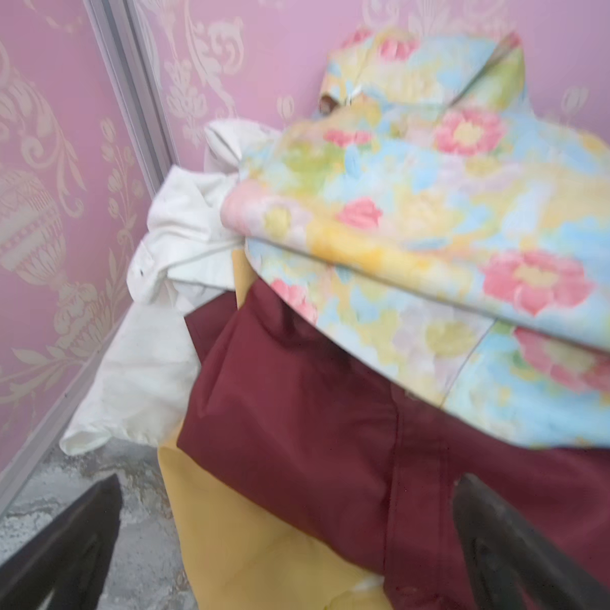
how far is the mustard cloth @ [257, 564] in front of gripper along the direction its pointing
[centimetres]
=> 4.5 cm.
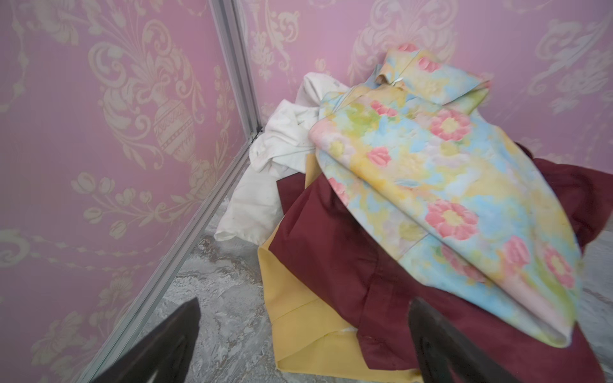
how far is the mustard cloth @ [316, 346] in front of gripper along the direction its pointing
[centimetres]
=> 8.4 cm.
